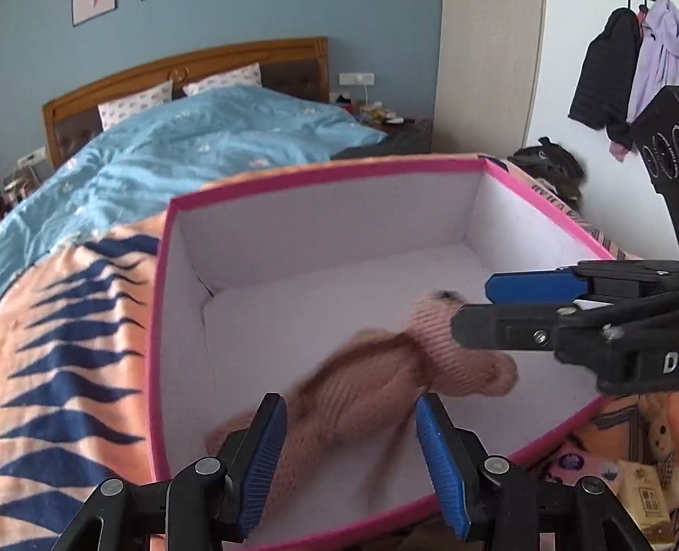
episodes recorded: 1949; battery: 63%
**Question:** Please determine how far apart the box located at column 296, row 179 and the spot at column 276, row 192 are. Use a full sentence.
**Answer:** The box located at column 296, row 179 and the spot at column 276, row 192 sit about 1.8 centimeters from each other.

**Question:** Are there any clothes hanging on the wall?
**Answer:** Yes, on the right.

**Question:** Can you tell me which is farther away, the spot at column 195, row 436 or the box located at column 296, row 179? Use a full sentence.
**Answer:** For the spot at column 195, row 436 versus the box located at column 296, row 179, the deeper object is the box located at column 296, row 179.

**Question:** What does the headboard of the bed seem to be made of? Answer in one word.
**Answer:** Wood

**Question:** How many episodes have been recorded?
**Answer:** 1949 episodes have been recorded.

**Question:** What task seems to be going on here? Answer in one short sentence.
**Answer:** Robot grippers seem to be moving a knitted toy into or out of an open box.

